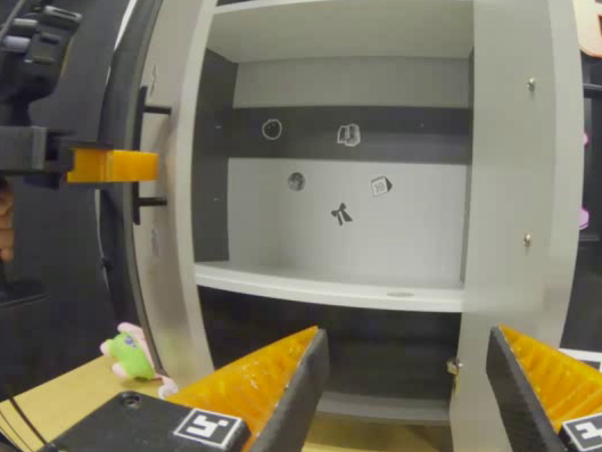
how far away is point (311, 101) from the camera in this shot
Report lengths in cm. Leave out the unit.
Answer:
71.3
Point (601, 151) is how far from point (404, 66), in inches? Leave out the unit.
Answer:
24.2
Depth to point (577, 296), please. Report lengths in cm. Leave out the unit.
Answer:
80.7
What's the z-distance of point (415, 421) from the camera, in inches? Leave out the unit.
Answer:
19.1
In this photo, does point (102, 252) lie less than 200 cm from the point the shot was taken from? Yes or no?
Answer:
yes
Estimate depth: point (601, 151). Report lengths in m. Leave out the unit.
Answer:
0.707
